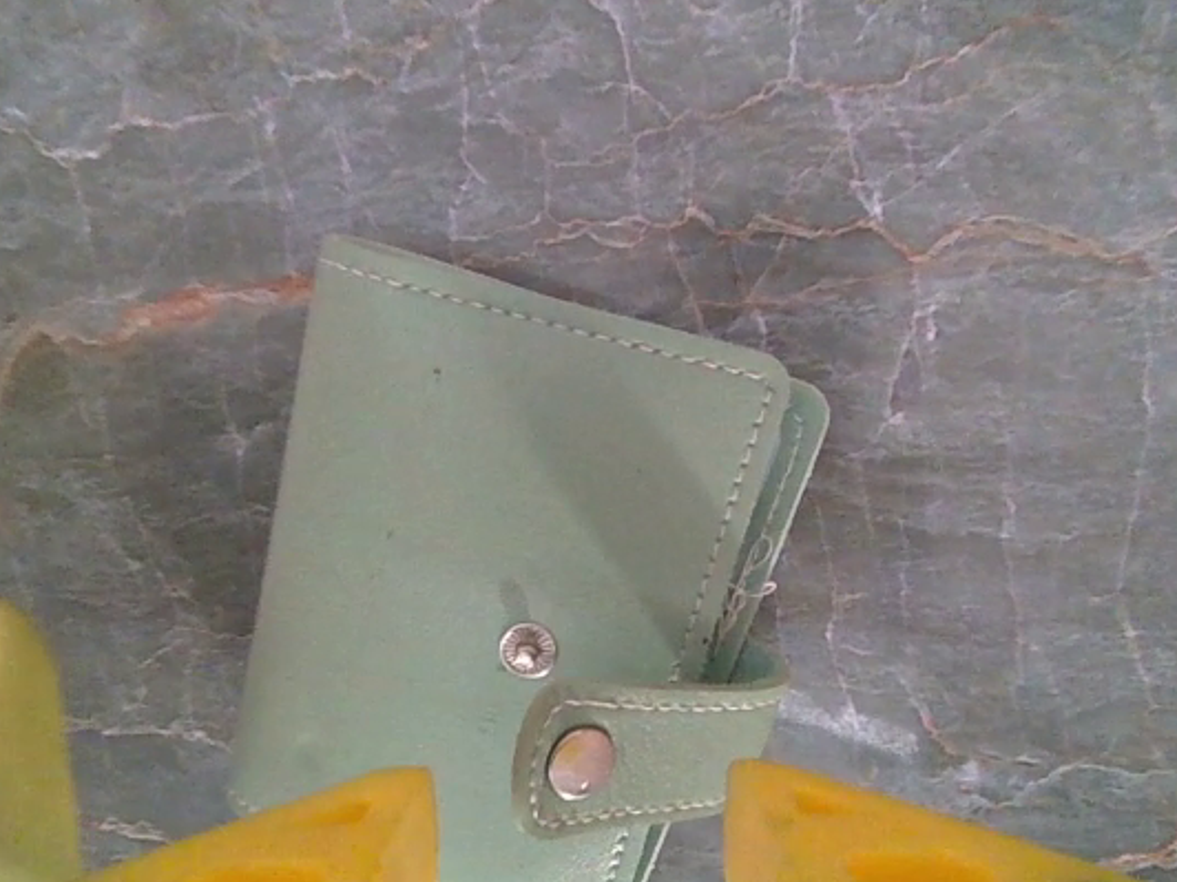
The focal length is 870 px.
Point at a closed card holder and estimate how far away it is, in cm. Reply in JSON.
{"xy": [498, 549], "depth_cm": 13.0}
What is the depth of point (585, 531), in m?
0.128
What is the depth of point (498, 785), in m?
0.140
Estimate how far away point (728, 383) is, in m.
0.122
